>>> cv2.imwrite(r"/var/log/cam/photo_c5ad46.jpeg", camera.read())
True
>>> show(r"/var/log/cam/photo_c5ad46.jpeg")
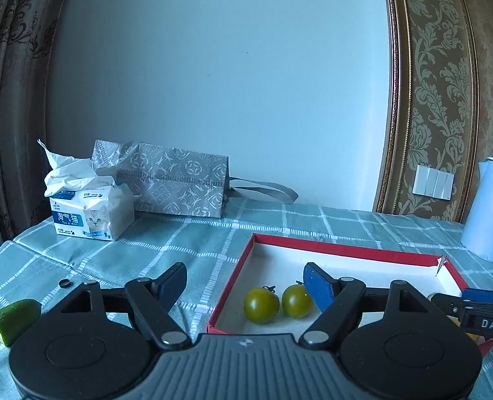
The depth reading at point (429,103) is 52.9 centimeters.
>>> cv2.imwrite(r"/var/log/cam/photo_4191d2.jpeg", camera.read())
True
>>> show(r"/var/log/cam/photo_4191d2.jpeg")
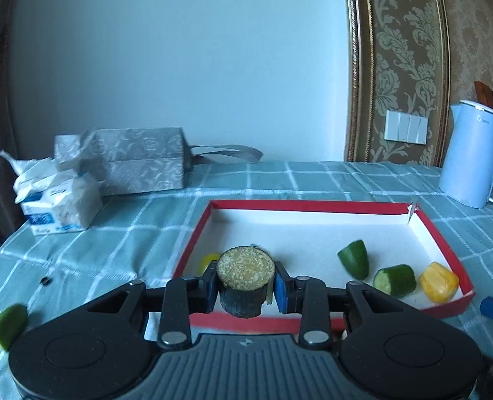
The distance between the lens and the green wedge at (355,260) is 23.3 centimeters.
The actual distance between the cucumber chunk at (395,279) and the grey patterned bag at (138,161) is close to 44.1 centimeters.
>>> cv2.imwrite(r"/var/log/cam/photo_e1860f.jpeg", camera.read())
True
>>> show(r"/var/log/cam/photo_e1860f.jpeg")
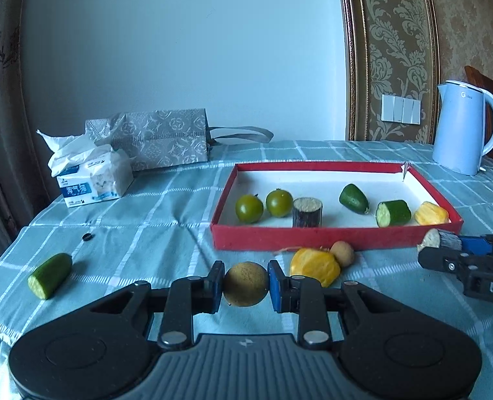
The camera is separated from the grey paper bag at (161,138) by 49.2 centimeters.
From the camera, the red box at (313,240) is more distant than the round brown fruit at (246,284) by 11.3 centimeters.
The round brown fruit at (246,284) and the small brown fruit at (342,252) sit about 13.2 centimeters from each other.
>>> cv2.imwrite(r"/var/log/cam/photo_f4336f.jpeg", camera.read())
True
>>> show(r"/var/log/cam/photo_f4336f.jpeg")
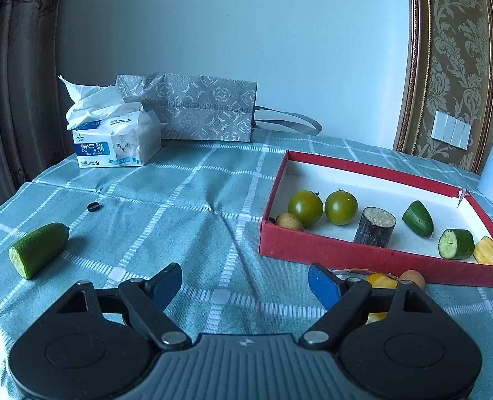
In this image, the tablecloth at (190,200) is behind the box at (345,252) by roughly 9.4 centimeters.
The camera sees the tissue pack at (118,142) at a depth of 31.6 centimeters.
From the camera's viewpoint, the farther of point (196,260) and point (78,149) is point (78,149).
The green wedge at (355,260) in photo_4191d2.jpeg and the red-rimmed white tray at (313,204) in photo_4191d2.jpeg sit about 11.5 centimeters from each other.
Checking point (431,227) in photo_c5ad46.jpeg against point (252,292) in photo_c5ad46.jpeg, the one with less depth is point (252,292) in photo_c5ad46.jpeg.
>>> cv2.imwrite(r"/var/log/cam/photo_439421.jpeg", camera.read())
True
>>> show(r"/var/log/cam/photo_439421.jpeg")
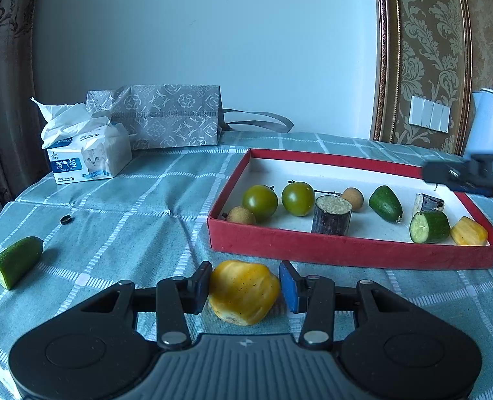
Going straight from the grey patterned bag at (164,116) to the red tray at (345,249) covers 40.0 centimeters.
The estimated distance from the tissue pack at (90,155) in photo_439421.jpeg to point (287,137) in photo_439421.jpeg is 39.0 centimeters.
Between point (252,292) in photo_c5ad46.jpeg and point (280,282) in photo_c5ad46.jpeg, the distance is 7.3 centimeters.
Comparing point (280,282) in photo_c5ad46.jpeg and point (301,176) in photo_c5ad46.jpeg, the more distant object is point (301,176) in photo_c5ad46.jpeg.
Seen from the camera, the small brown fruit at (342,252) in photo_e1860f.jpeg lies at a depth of 21.4 centimeters.
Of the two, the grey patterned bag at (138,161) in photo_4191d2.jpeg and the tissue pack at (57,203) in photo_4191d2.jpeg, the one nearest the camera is the tissue pack.
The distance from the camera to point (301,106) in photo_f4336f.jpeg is 67.5 centimeters.
